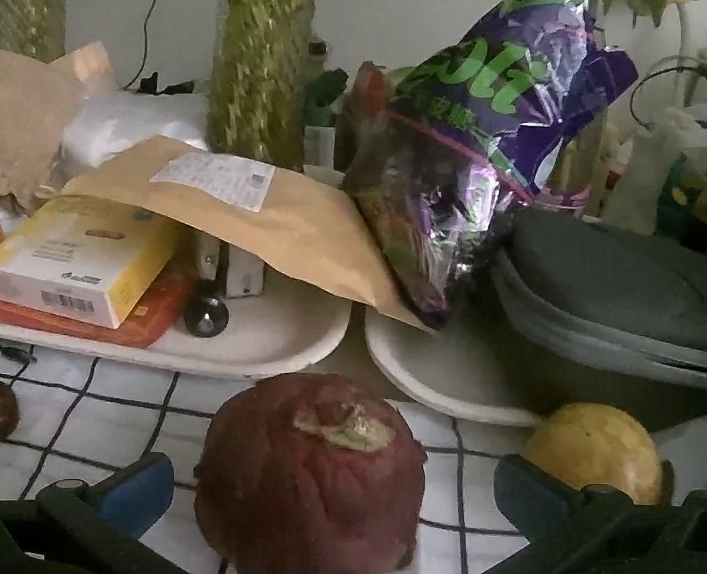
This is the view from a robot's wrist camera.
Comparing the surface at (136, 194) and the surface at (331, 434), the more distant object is the surface at (136, 194).
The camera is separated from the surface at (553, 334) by 19.7 cm.
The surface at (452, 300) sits 26.2 cm from the camera.
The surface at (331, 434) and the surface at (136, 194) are 14.5 cm apart.
